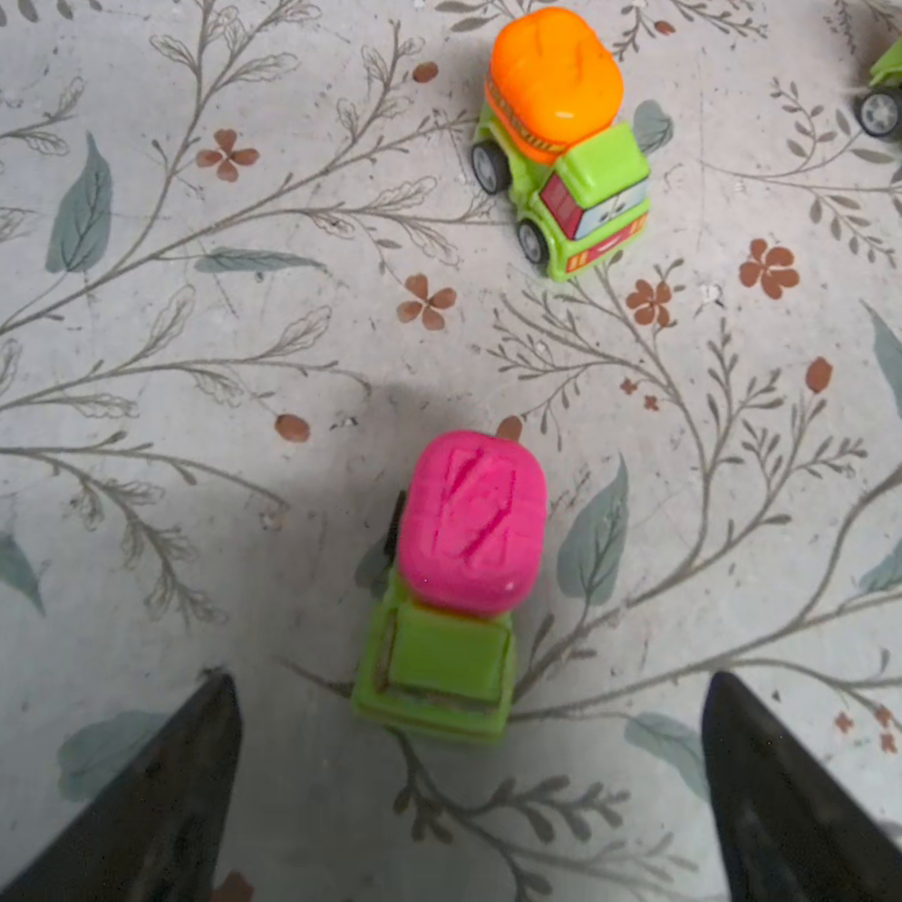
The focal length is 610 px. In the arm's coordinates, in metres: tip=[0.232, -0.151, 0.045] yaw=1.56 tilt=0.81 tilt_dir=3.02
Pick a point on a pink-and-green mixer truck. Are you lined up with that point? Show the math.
Pink-and-green mixer truck: pixel (460, 579)
Going straight down, the gripper lands at: (459, 706)
Offset right in the picture ≈ -0.001 m
Offset up in the picture ≈ 0.019 m
Picture right, in the arm's axes = (cos(yaw), sin(yaw)) = (cos(1.56), sin(1.56)) = (0.011, 1.000)
Picture up, in the arm's axes = (-sin(yaw), cos(yaw)) = (-1.000, 0.011)
Move = offset right * picture right + offset up * picture up = -0.001 * (0.011, 1.000) + 0.019 * (-1.000, 0.011) = (-0.019, -0.001) m
Target = tip + move = (0.232, -0.151) + (-0.019, -0.001) = (0.213, -0.152) m
Length of the move = sqrt((-0.019)^2 + (-0.001)^2) = 0.019 m
Lined up (within 0.02 m)? 0.019 < 0.02, so yes
